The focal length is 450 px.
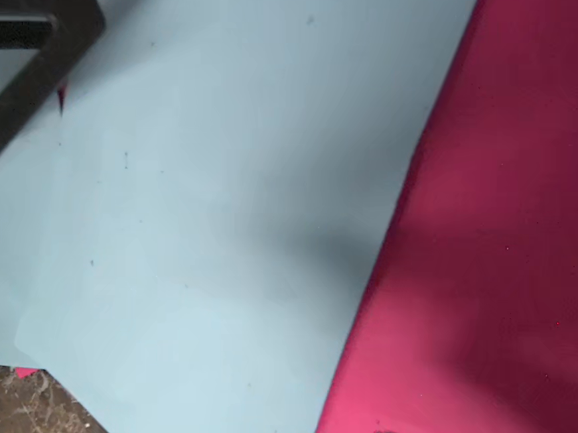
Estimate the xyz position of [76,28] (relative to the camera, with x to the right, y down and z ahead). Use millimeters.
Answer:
(-60, -50, 118)

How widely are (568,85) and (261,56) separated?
78 millimetres

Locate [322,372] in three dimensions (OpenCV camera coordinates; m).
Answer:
(0.009, 0.042, 0.134)

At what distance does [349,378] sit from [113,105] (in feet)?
0.412

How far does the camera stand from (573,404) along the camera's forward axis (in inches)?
4.18

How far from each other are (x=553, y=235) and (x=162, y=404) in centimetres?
13.8

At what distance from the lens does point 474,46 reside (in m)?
0.109

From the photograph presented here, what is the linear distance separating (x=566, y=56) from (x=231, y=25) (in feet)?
0.294

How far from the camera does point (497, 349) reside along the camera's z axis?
0.368ft

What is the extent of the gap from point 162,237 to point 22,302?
0.350 feet

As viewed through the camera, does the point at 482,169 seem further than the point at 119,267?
No

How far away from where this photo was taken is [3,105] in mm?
107

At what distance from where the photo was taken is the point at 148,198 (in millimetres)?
163

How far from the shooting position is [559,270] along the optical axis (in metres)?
0.105

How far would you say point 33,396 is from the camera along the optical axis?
0.216 metres

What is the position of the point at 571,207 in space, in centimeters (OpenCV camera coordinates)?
(5.9, -0.2, 10.3)

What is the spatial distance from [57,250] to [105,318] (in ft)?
0.137

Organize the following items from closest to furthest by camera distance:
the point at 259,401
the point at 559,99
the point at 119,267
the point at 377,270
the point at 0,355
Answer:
the point at 559,99
the point at 377,270
the point at 259,401
the point at 119,267
the point at 0,355

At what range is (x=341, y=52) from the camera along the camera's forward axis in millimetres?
124

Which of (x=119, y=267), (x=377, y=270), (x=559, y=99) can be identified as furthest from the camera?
(x=119, y=267)

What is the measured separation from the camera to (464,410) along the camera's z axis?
11.7 cm

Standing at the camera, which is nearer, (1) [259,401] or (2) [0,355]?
(1) [259,401]

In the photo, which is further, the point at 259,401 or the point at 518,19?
the point at 259,401
